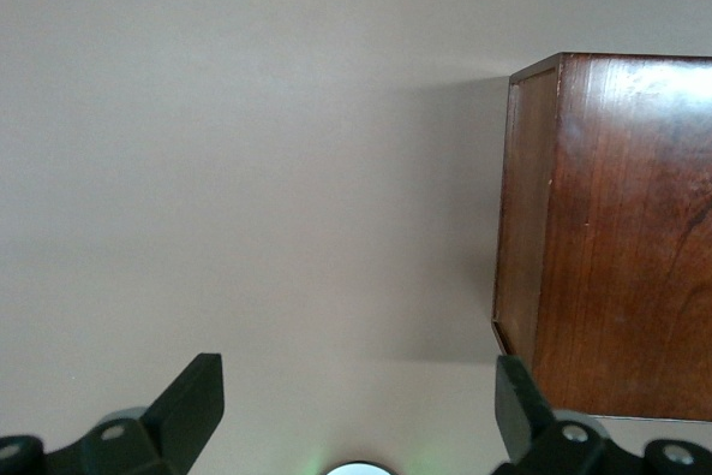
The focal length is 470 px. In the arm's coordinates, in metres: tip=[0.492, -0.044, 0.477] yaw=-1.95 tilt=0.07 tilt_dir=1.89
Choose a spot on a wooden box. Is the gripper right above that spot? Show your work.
Wooden box: at (648, 233)
Spot straight below the gripper: (398, 202)
Offset right in the picture ~ 0.235 m
Offset up in the picture ~ -0.003 m
Picture right, in the arm's axes = (cos(yaw), sin(yaw)) = (cos(-1.95), sin(-1.95)) = (-0.370, -0.929)
Picture up, in the arm's axes = (-sin(yaw), cos(yaw)) = (0.929, -0.370)
Move = offset right * picture right + offset up * picture up = 0.235 * (-0.370, -0.929) + (-0.003) * (0.929, -0.370) = (-0.090, -0.217) m
New position = tip + move = (0.492, -0.044) + (-0.090, -0.217) = (0.402, -0.261) m
Length of the move = sqrt((-0.090)**2 + (-0.217)**2) = 0.235 m
Lined up (within 0.02 m)? 0.235 >= 0.02, so no
